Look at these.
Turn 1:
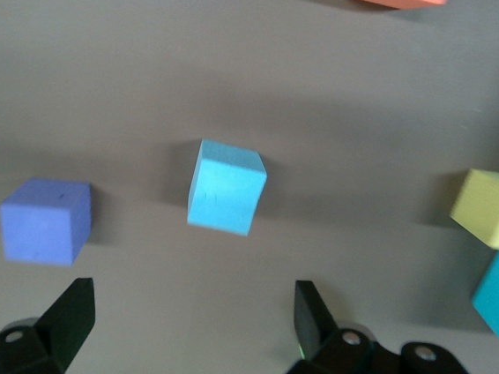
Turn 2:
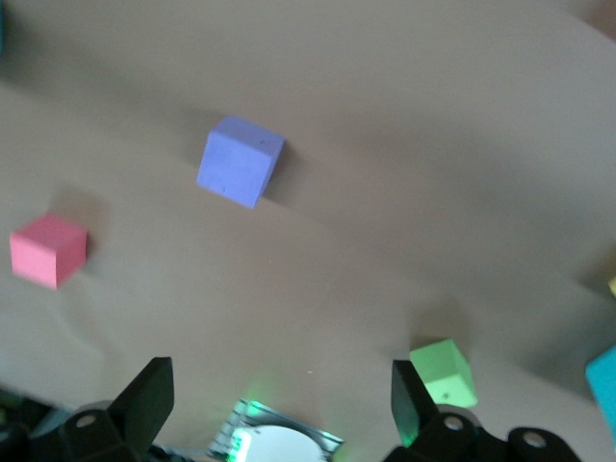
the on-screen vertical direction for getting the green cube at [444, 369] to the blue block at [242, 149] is up
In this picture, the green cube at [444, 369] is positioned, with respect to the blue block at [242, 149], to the right.
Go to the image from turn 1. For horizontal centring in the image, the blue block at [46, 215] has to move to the right.
